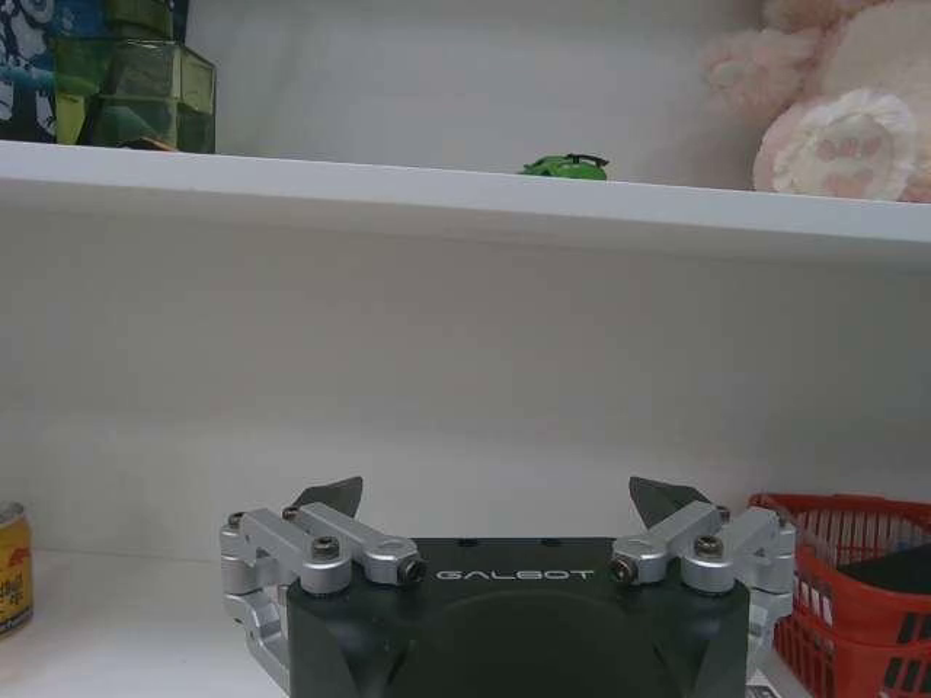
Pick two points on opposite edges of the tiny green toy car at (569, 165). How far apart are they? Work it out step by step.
Physical size: about 4.4 cm
Edge pixels: (532, 163), (603, 168)
Size in the image = sqrt((603 - 532)^2 + (168 - 163)^2) = 71 px
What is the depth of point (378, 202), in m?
0.279
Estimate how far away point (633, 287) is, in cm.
51.3
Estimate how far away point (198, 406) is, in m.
0.541
